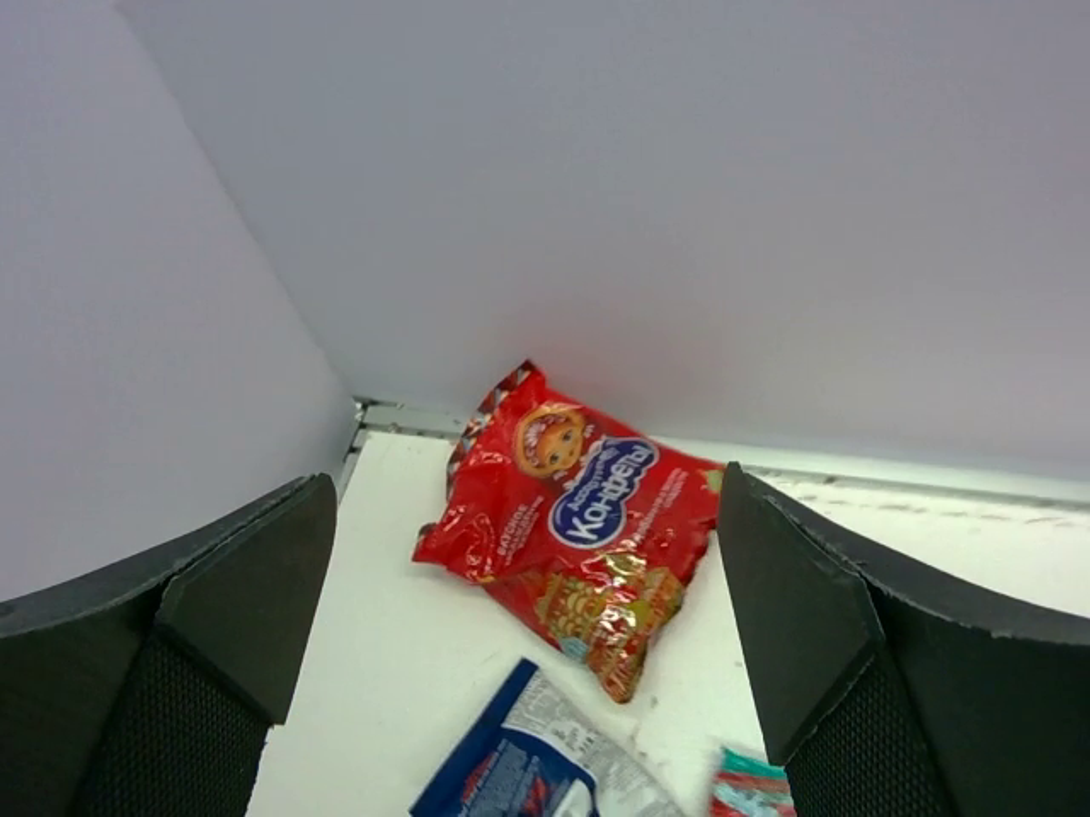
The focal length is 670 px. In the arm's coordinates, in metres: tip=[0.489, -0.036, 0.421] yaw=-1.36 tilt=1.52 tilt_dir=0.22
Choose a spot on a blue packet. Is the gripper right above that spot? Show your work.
Blue packet: pixel (520, 766)
Going straight down, the gripper lands at: (604, 795)
Gap right in the image: about -0.052 m
Gap up in the image: about 0.015 m
Image right, in the arm's axes = (cos(yaw), sin(yaw)) = (cos(-1.36), sin(-1.36)) = (0.209, -0.978)
Image up, in the arm's axes = (-sin(yaw), cos(yaw)) = (0.978, 0.209)
Move = gap right * image right + gap up * image up = -0.052 * (0.209, -0.978) + 0.015 * (0.978, 0.209) = (0.004, 0.054) m
New position = tip + move = (0.489, -0.036) + (0.004, 0.054) = (0.493, 0.018) m
Distance to move = sqrt(0.004^2 + 0.054^2) = 0.054 m
Lined up (within 0.02 m)? 0.054 >= 0.02, so no
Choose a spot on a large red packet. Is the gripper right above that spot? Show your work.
Large red packet: pixel (571, 519)
Going straight down, the gripper lands at: (604, 795)
Gap right in the image: about -0.015 m
Gap up in the image: about 0.185 m
Image right, in the arm's axes = (cos(yaw), sin(yaw)) = (cos(-1.36), sin(-1.36)) = (0.209, -0.978)
Image up, in the arm's axes = (-sin(yaw), cos(yaw)) = (0.978, 0.209)
Move = gap right * image right + gap up * image up = -0.015 * (0.209, -0.978) + 0.185 * (0.978, 0.209) = (0.178, 0.053) m
New position = tip + move = (0.489, -0.036) + (0.178, 0.053) = (0.667, 0.017) m
Distance to move = sqrt(0.178^2 + 0.053^2) = 0.186 m
Lined up (within 0.02 m)? 0.186 >= 0.02, so no
